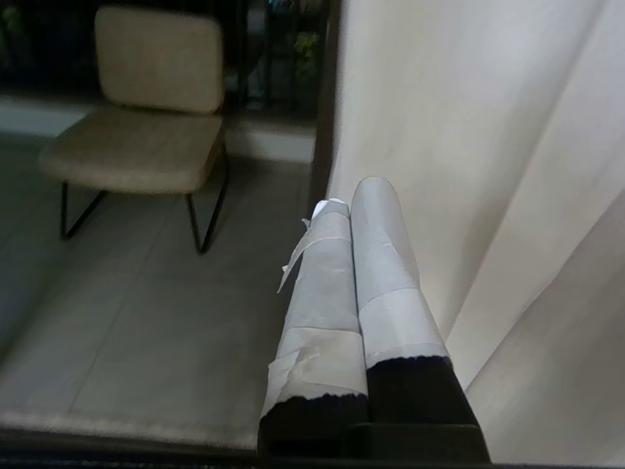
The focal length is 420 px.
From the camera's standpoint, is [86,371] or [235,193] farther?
[235,193]

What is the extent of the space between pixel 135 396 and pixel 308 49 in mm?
1706

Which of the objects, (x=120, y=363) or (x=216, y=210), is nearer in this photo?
(x=120, y=363)

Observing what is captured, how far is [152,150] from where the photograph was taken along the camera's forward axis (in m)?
1.698

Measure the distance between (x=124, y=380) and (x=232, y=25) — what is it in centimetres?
164.1

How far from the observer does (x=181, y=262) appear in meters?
1.809

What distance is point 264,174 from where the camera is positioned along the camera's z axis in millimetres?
2306

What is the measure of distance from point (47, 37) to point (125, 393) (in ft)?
6.047

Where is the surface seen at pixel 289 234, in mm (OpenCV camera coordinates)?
(-109, 3, 1979)

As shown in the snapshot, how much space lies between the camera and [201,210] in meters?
2.076

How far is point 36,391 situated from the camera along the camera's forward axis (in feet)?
4.422

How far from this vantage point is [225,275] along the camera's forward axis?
177.2 centimetres

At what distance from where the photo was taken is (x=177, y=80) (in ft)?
6.260

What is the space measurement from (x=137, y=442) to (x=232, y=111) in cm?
163.7

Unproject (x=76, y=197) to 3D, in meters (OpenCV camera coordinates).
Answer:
(-1.166, -0.184, 2.063)

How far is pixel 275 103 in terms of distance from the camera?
2.275 m
